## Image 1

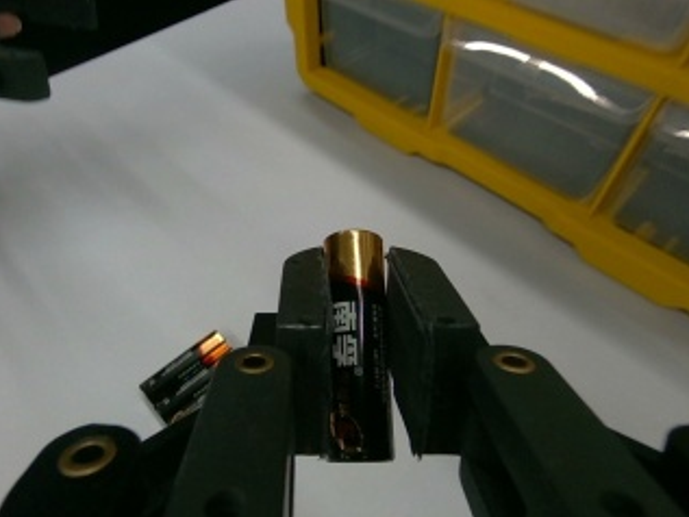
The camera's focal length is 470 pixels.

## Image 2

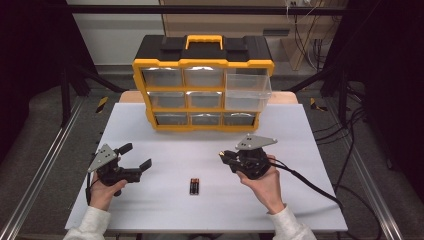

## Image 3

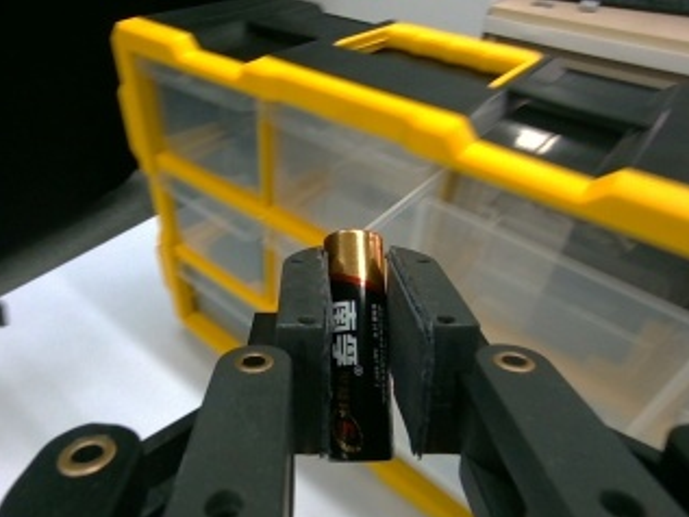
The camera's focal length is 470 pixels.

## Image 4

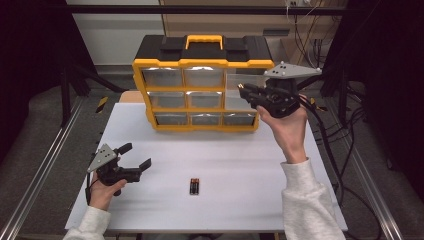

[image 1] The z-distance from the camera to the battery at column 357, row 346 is 4 in.
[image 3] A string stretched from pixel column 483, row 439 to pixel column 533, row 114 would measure 8 in.
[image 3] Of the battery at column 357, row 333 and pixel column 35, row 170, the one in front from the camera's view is the battery at column 357, row 333.
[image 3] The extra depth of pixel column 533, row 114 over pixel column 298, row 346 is 7 in.
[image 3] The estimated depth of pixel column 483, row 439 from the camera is 3 in.
